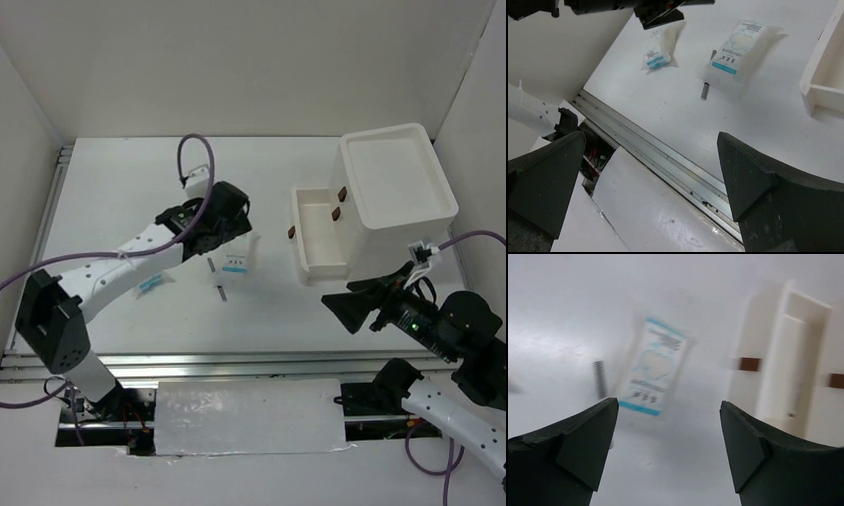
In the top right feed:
**Question:** Tell me how far the end effector's fingertips are from the metal rail near (659, 154). Give it in cm.
**Answer:** 38.7 centimeters

**Question:** Forward distance along the approach axis, fingertips to the white-and-light-blue packet near (740, 54)? Give it in cm.
**Answer:** 30.2 centimeters

**Question:** What's the approach-axis offset to the thin dark pencil near (705, 91) from the fingertips? Give it in cm.
**Answer:** 28.3 centimeters

**Question:** For alignment with the white-and-light-blue packet near (740, 54), what lateral step should the arm take? Give it in cm.
**Answer:** right by 16.8 centimeters

**Question:** How far laterally do the gripper fingers have to travel to be aligned with the thin dark pencil near (705, 91)? Give it in cm.
**Answer:** right by 10.8 centimeters

